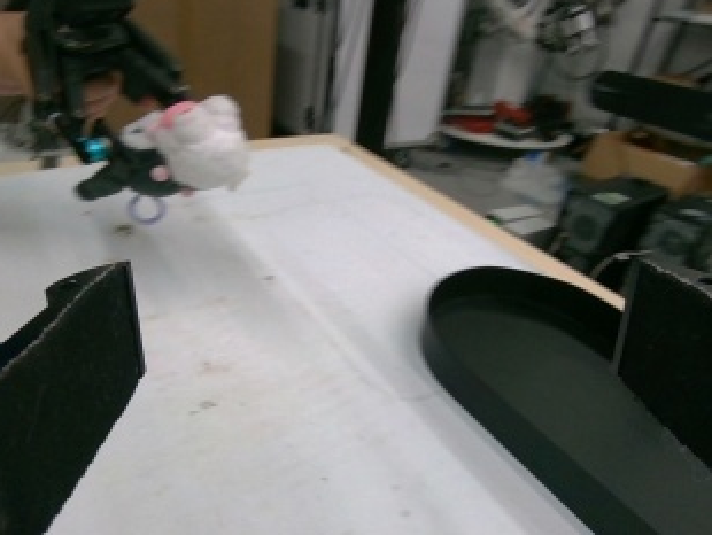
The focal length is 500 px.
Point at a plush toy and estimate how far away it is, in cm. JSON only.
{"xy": [194, 132], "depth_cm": 28.9}
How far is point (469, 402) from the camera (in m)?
0.310
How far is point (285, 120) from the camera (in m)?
2.493
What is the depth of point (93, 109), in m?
0.383
